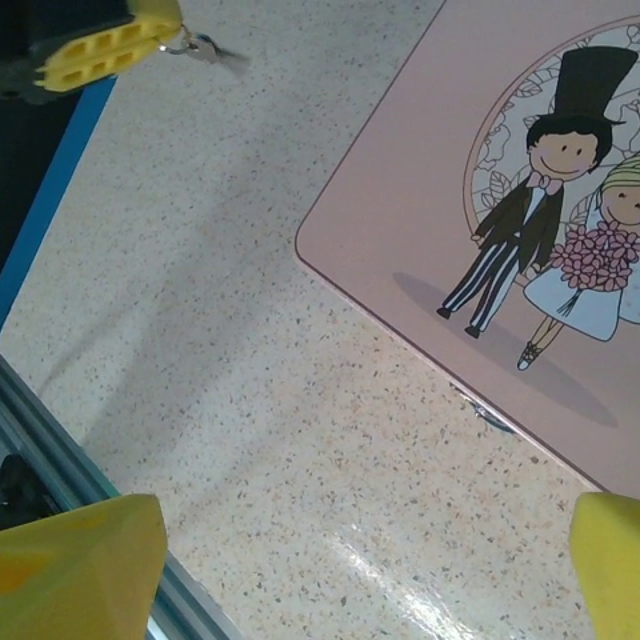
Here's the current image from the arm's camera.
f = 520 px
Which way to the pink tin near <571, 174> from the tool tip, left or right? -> Right
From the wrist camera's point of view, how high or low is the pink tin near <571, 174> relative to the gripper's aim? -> Up by 3.7 centimeters
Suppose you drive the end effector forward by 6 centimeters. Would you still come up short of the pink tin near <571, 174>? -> Yes
